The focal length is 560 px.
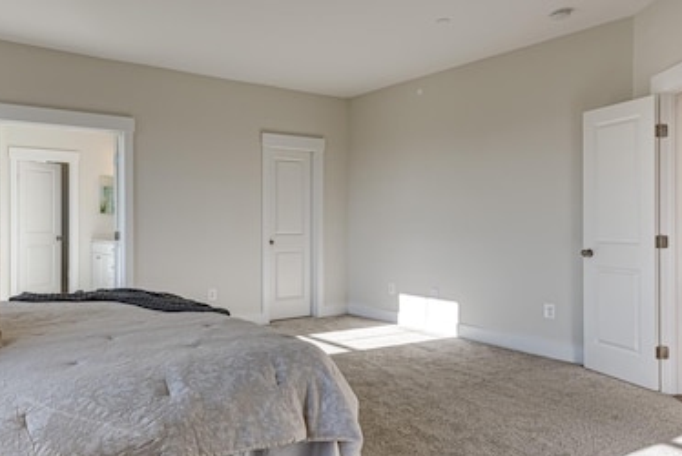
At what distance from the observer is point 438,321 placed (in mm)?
5785

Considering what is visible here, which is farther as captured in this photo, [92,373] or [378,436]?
[378,436]

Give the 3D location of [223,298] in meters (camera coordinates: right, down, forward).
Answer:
(-1.21, 0.71, 5.59)

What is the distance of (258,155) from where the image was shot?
19.2 ft

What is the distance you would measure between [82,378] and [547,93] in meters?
4.42

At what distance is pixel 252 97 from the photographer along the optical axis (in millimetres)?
5828

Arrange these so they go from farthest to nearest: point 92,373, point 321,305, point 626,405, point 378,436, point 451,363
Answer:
point 321,305, point 451,363, point 626,405, point 378,436, point 92,373

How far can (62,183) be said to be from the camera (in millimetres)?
6611

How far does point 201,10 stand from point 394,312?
377 centimetres

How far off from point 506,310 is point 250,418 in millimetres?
3785

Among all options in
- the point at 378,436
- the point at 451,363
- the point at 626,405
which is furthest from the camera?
the point at 451,363

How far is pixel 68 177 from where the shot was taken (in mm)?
6561

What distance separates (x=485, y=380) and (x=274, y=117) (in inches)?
134

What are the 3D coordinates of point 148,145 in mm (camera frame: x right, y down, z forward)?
(-1774, -762, 4952)

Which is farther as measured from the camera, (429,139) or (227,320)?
(429,139)

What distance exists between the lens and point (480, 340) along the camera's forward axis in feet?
17.7

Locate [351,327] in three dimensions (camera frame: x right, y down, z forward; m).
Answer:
(0.07, 1.03, 5.94)

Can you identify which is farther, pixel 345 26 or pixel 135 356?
pixel 345 26

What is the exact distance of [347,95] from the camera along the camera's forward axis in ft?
21.8

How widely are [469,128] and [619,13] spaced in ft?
4.92

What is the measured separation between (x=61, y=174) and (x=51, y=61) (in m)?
2.61

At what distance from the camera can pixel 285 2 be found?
371 cm

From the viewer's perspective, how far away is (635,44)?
443 centimetres
